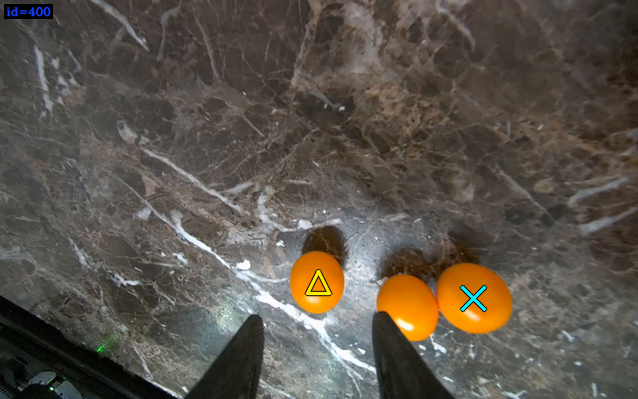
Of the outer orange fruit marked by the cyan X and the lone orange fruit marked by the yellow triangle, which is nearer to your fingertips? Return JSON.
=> {"result": "lone orange fruit"}
